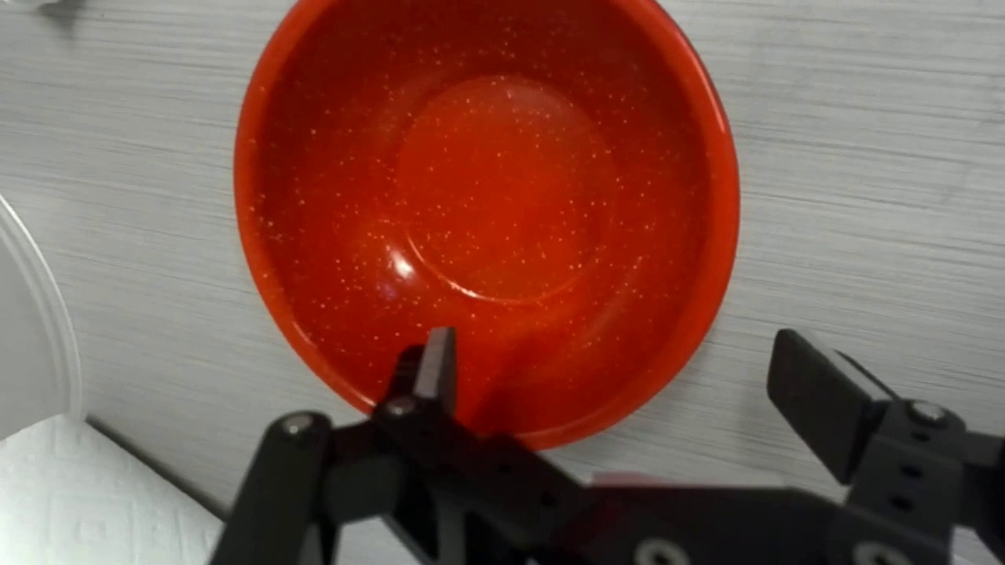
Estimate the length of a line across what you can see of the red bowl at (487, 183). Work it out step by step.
Real span ≈ 16.2 cm
Edge pixels: (239, 224), (737, 224)
Apparent span = 737 - 239 = 498 px
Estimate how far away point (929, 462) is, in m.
0.094
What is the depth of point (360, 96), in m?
0.212
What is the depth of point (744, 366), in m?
0.230
